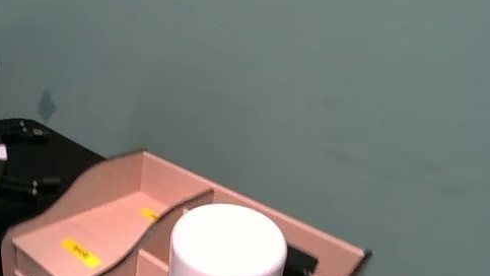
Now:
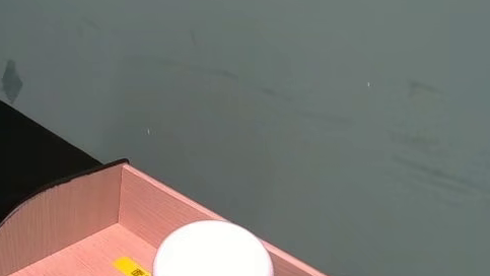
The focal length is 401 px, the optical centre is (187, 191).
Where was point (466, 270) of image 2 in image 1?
[365, 218]
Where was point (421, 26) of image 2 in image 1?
[324, 65]
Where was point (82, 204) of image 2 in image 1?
[119, 176]
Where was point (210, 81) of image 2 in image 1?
[199, 102]
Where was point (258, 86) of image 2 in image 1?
[231, 105]
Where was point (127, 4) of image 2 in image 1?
[140, 50]
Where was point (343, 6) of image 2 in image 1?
[279, 53]
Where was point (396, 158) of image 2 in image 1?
[318, 148]
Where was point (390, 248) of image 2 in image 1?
[320, 209]
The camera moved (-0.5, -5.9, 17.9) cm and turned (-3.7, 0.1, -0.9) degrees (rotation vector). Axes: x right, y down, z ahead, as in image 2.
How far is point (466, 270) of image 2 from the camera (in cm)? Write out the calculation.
Same point in image 1: (365, 218)
Lens distortion: small
Without the rotation = (365, 218) rotated by (3.7, -0.1, 0.9) degrees = (363, 195)
Disparity in x = 363 - 466 = -103 px
Pixels from centre = 363 - 187 = 176 px
Depth = (focal length * move right - pixels from centre * move ahead) / disparity = (401 * (-0.5) - 176 * 17.9) / (-103) = (-200.5 - 3150.4) / (-103) = -3350.9 / (-103) = 32.5 cm
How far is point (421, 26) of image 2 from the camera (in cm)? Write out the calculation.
Same point in image 1: (324, 65)
Lens distortion: small
Without the rotation = (324, 65) rotated by (3.7, -0.1, 0.9) degrees = (329, 38)
Disparity in x = 329 - 421 = -92 px
Pixels from centre = 329 - 187 = 142 px
Depth = (focal length * move right - pixels from centre * move ahead) / disparity = (401 * (-0.5) - 142 * 17.9) / (-92) = (-200.5 - 2541.8) / (-92) = -2742.3 / (-92) = 29.8 cm
